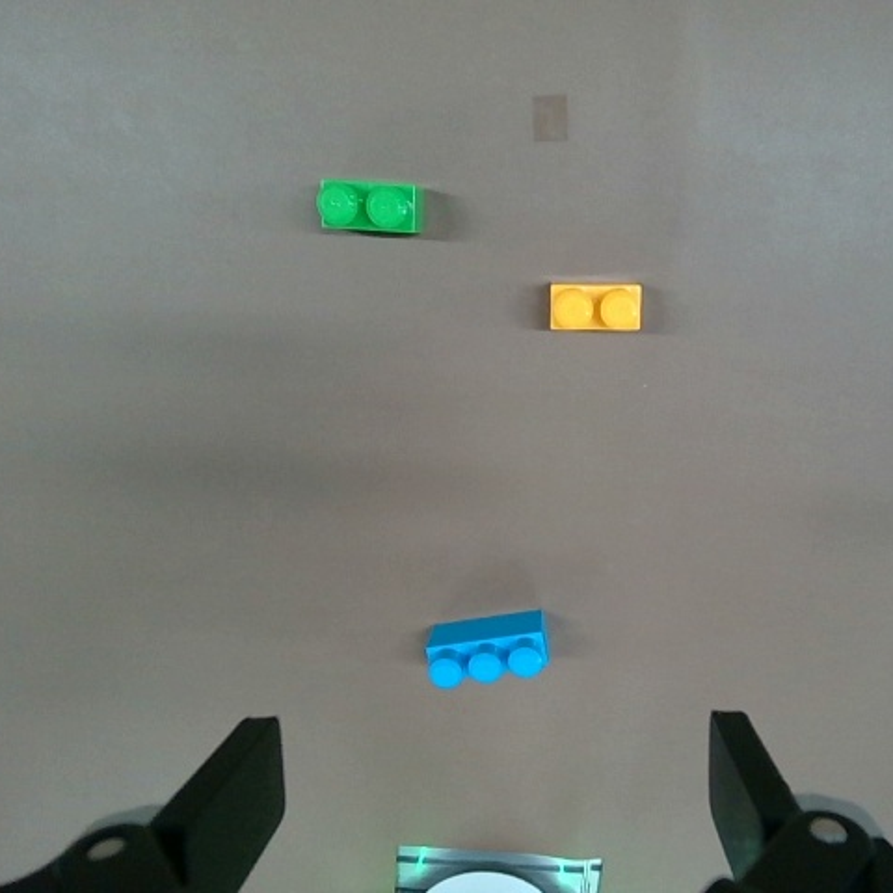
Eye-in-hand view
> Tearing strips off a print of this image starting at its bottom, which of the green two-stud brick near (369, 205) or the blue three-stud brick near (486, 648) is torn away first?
The blue three-stud brick.
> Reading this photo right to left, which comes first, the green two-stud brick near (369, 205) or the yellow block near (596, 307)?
The yellow block.
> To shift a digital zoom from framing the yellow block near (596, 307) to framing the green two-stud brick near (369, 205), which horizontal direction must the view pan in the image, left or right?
Left.
